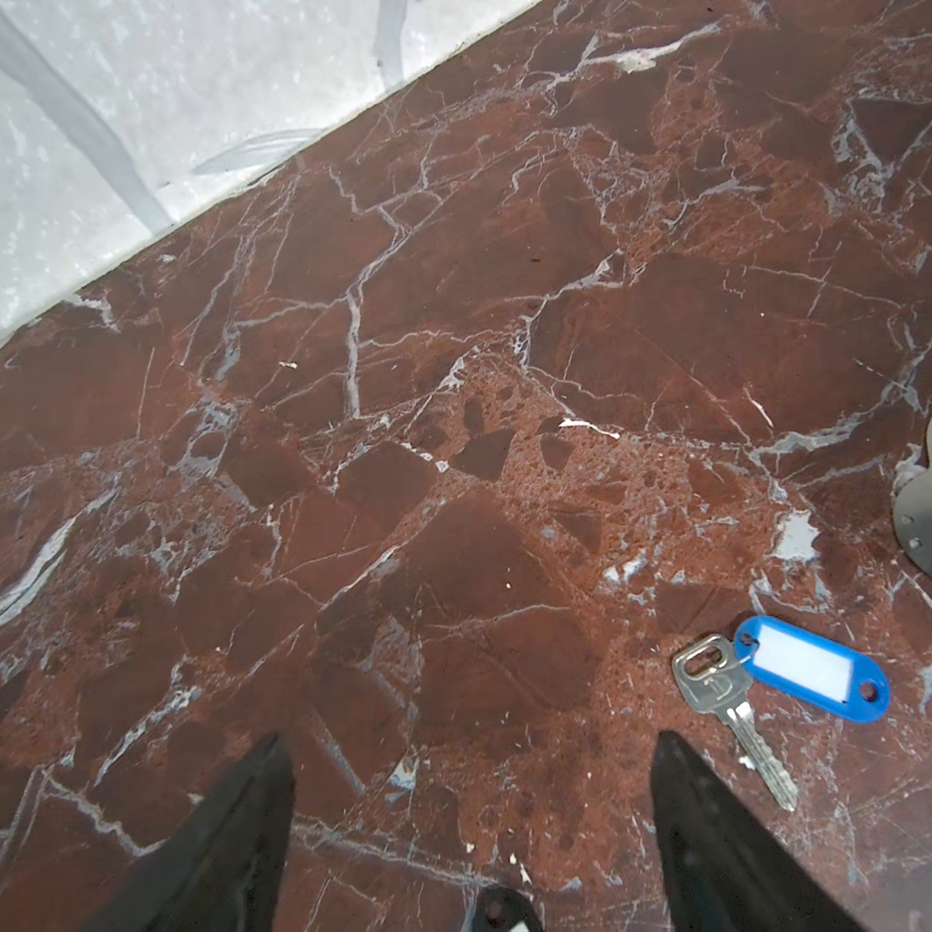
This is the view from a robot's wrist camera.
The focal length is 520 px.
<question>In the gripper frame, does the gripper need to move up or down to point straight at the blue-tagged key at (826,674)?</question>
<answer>down</answer>
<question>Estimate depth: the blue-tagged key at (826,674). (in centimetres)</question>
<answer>18.2</answer>
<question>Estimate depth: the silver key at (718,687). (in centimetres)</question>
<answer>18.8</answer>
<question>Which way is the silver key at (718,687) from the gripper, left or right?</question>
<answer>right</answer>
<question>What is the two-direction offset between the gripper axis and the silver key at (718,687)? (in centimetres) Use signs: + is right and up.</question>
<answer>9.1, -6.4</answer>
